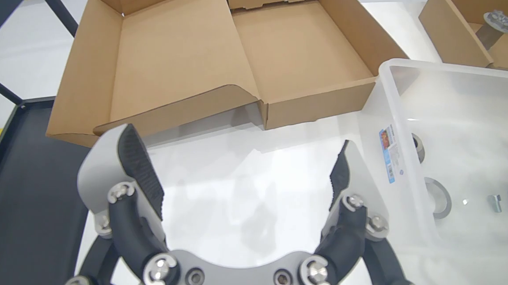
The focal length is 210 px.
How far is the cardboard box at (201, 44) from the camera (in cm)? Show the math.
Real span ~ 43.9 cm
Edges: (68, 58), (381, 27)
Span in the image = sqrt((381 - 68)**2 + (58 - 27)**2) = 315 px
Depth = focal length * real span / span in the image = 210 * 43.9 / 315 = 29.3 cm
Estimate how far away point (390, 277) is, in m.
0.067
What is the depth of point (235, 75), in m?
0.268
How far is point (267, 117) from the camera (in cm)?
26.4
